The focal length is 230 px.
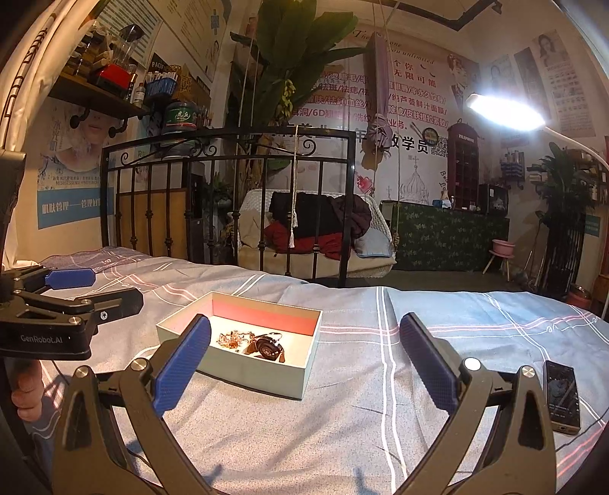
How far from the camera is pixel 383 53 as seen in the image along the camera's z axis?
196.5 cm

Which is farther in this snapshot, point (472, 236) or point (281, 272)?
point (472, 236)

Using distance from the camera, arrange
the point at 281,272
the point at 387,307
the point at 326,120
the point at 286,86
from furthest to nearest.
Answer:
the point at 326,120
the point at 286,86
the point at 281,272
the point at 387,307

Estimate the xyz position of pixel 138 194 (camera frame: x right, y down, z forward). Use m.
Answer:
(-0.800, -0.251, 0.918)

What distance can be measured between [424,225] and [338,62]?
2.30m

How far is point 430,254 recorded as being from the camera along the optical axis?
2296 mm

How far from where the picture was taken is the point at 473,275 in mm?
2198

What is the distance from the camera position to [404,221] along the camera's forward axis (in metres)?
2.27

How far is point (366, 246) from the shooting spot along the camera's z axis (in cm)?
153.1

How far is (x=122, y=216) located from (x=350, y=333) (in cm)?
119.6

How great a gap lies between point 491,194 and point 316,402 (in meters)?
3.34

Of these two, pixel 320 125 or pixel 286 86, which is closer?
pixel 286 86

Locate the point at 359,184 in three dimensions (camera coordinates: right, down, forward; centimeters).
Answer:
(65.3, -72.4, 261.4)

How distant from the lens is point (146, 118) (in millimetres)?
1169

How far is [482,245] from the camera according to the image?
88.79 inches

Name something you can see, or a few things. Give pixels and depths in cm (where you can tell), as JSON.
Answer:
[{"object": "black phone", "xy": [561, 396]}, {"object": "box", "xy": [266, 374], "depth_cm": 22.2}, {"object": "watch", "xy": [267, 345], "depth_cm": 27.8}, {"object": "lit floor lamp", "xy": [506, 112]}, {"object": "chains", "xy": [230, 338]}]

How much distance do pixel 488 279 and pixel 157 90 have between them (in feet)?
11.42

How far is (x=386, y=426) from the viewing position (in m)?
0.17
